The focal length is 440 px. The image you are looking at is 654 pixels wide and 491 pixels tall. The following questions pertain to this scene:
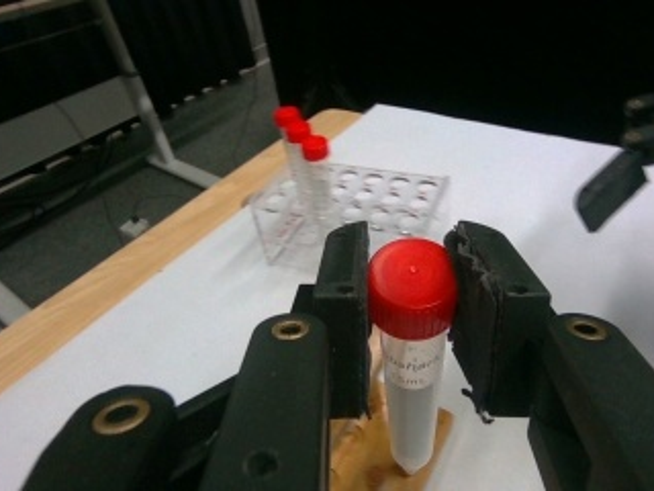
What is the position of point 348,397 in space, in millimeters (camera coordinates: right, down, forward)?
(4, 28, 81)

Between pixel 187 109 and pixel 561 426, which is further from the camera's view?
pixel 187 109

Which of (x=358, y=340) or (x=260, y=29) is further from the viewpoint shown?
(x=260, y=29)

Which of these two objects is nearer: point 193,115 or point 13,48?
point 13,48

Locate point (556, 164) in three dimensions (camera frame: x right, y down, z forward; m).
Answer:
(0.262, -0.092, 0.480)

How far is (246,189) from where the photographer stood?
574mm

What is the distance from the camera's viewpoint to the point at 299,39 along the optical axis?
1.41 metres

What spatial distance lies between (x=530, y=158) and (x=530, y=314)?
1.597 feet

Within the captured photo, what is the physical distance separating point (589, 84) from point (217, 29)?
2.03m

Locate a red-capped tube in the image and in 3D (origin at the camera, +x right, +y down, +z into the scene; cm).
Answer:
(411, 307), at (1.7, 1.2, 8.6)

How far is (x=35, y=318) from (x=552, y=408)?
0.50m

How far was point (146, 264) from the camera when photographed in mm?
489

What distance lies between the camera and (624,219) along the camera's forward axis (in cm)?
39.8

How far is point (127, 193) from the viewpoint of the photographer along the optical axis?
1785mm

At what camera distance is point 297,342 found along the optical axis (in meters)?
0.07

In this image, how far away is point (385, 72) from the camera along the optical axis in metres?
1.28

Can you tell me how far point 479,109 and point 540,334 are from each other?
1.09 meters

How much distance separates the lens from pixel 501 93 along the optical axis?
96.7 cm
